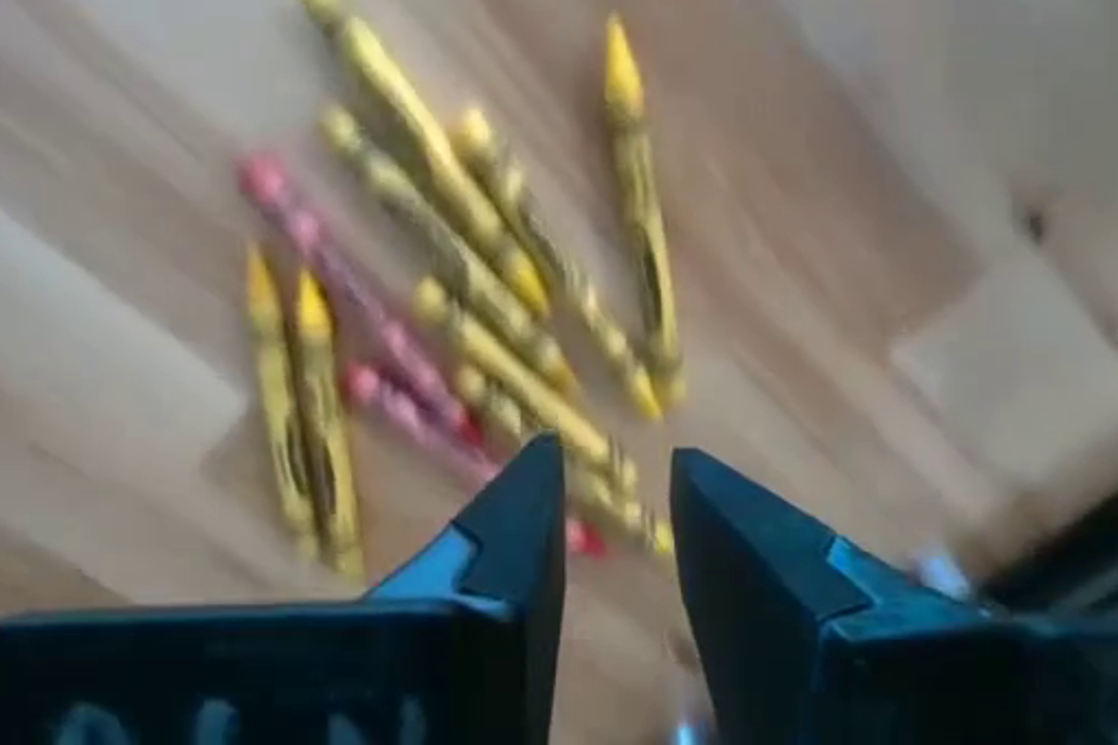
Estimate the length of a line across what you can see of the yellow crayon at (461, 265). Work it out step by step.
Real size ≈ 9.3 cm
Edges: (326, 115), (571, 388)
Size in the image = sqrt((571 - 326)^2 + (388 - 115)^2) = 367 px
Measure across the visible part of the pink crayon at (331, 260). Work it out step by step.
Real size ≈ 9.6 cm
Edges: (246, 157), (481, 441)
Size in the image = sqrt((481 - 246)^2 + (441 - 157)^2) = 369 px
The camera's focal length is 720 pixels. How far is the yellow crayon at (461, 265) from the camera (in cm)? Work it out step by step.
Depth = focal length * real size / size in the image = 720 * 9.3 / 367 = 18.2 cm
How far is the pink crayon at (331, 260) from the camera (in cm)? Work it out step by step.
Depth = focal length * real size / size in the image = 720 * 9.6 / 369 = 18.7 cm
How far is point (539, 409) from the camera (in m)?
0.200
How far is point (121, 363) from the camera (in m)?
0.193
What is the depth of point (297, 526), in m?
0.214
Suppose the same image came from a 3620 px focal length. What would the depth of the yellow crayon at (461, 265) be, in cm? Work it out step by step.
Depth = focal length * real size / size in the image = 3620 * 9.3 / 367 = 91.7 cm
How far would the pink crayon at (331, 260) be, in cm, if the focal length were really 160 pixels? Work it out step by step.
Depth = focal length * real size / size in the image = 160 * 9.6 / 369 = 4.2 cm
